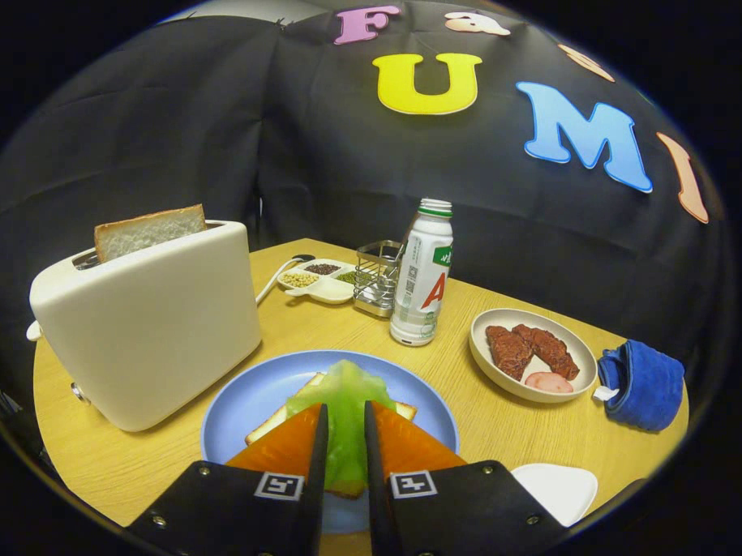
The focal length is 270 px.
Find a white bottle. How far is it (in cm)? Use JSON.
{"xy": [422, 280], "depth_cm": 29.4}
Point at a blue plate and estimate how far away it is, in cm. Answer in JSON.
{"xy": [243, 397], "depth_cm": 21.7}
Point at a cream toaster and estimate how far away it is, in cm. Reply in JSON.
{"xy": [152, 340], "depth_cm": 16.5}
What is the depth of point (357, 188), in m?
0.671
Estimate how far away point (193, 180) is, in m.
0.686
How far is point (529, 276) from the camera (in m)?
0.514
